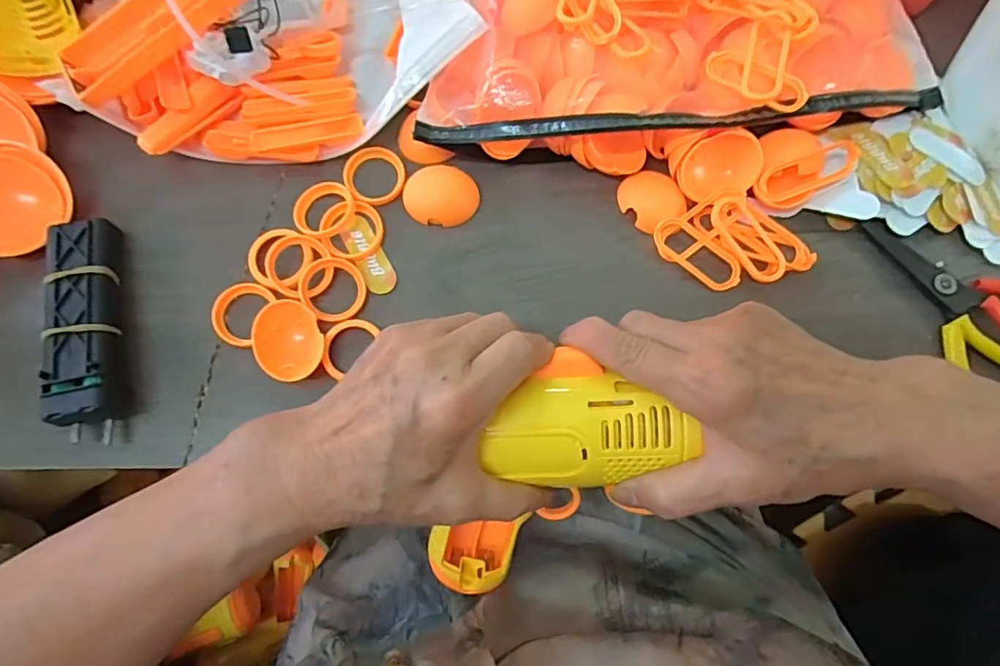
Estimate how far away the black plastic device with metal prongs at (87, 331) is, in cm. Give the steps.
Edges: (76, 221), (76, 442)
Physical size ≈ 11.5 cm
Size in the image = 442 - 221 = 221 px
Focal length ≈ 550 px
Depth = focal length × physical size / size in the image = 550 × 11.5 / 221 = 28.6 cm
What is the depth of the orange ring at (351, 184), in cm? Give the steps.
Edges: (342, 175), (406, 175)
Physical size ≈ 3.8 cm
Size in the image = 406 - 342 = 64 px
Depth = focal length × physical size / size in the image = 550 × 3.8 / 64 = 32.7 cm
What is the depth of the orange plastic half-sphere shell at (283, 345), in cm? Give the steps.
Edges: (287, 298), (287, 382)
Physical size ≈ 4.5 cm
Size in the image = 382 - 298 = 84 px
Depth = focal length × physical size / size in the image = 550 × 4.5 / 84 = 29.5 cm
